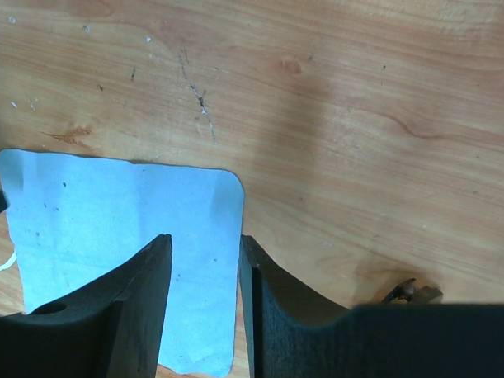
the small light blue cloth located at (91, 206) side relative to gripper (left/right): Left.
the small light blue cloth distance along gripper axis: 1.6 inches.
